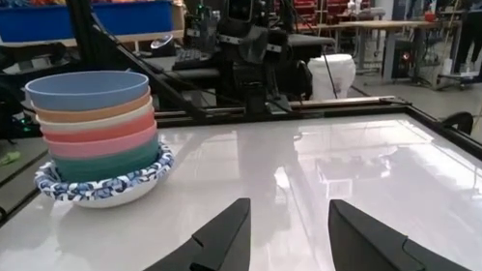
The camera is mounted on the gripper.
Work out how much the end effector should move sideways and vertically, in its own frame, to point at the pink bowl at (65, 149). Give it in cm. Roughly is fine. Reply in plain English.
To center the pink bowl at (65, 149) on the tool axis, the gripper moves 25 cm to the left and 7 cm down.
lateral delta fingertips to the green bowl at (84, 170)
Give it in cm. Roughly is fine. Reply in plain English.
Centering the tool tip on the green bowl at (84, 170) calls for a sideways translation of 24 cm to the left.
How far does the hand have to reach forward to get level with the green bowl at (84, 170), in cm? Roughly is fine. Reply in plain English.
Depth-wise, along the approach, the green bowl at (84, 170) lies in front of the fingers by 28 cm.
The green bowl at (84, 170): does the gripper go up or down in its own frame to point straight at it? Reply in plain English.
For pointing at the green bowl at (84, 170), the required vertical shift in the tool frame is down.
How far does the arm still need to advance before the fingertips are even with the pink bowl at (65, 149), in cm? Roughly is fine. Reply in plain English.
Along where the gripper points, the separation between its tips and the pink bowl at (65, 149) is 27 cm.
